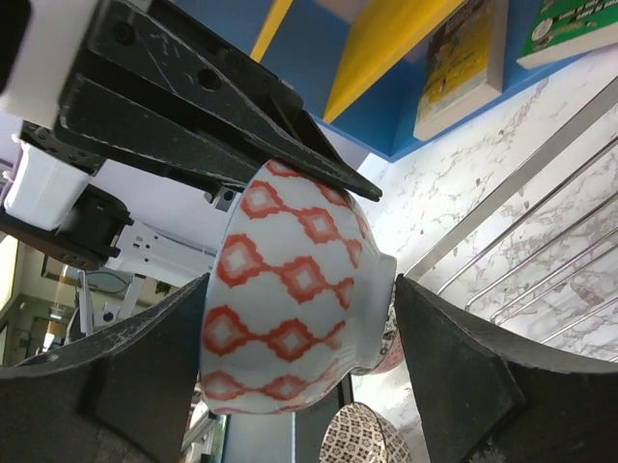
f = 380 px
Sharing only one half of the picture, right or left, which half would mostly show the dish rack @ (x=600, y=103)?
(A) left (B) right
B
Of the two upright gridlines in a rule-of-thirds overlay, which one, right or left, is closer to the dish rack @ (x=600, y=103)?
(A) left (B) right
B
